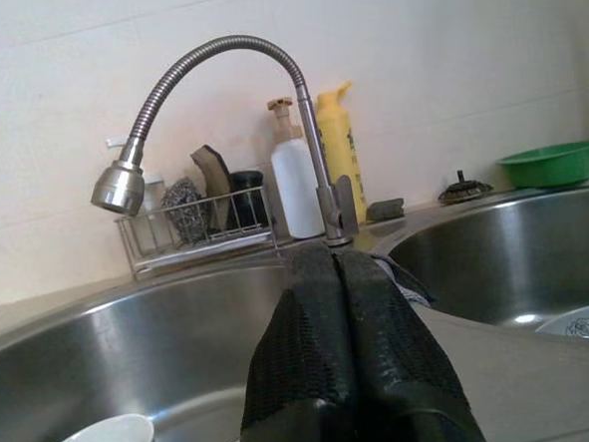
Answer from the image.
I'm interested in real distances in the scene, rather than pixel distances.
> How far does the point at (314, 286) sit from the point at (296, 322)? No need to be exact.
1 centimeter.
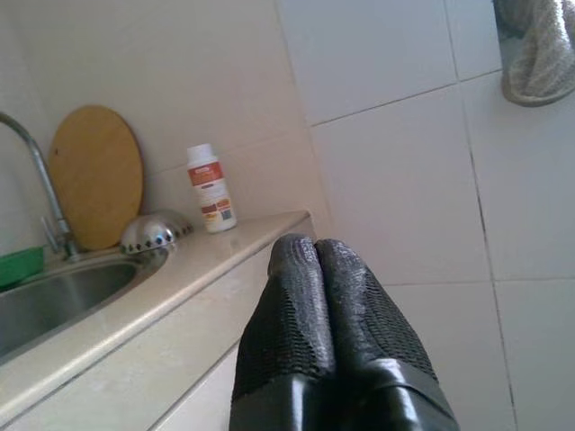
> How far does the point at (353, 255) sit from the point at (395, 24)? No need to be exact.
44 centimeters.
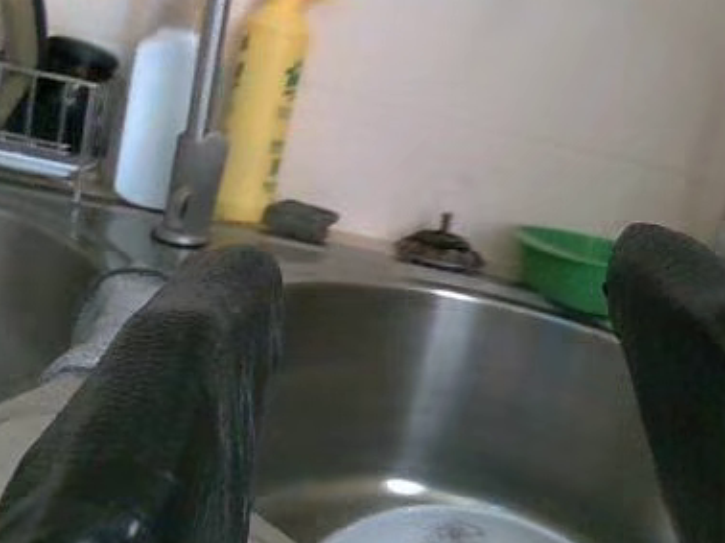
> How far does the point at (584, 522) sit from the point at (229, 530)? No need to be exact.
52 centimeters.
